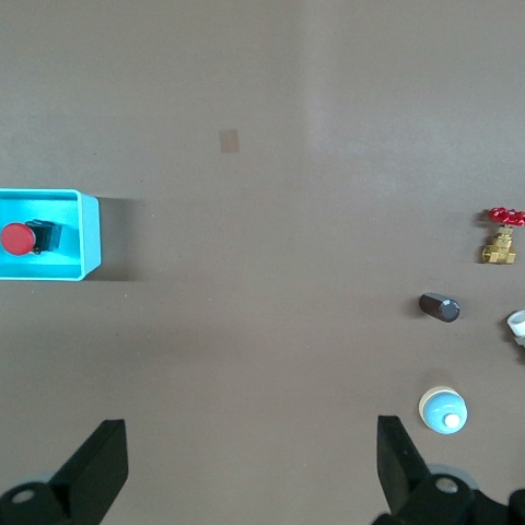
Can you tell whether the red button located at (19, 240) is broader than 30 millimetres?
Yes.

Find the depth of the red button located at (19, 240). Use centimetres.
49.0 centimetres.

